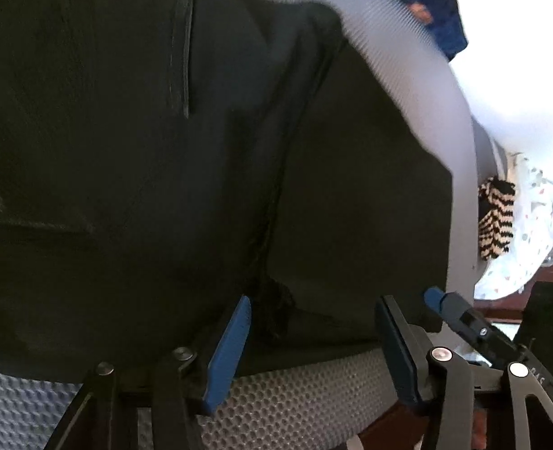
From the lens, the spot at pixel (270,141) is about 14.6 centimetres away.
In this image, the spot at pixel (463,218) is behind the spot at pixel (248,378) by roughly 29.1 centimetres.
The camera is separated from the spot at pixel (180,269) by 11.4 centimetres.
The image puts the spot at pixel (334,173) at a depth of 17.7 centimetres.
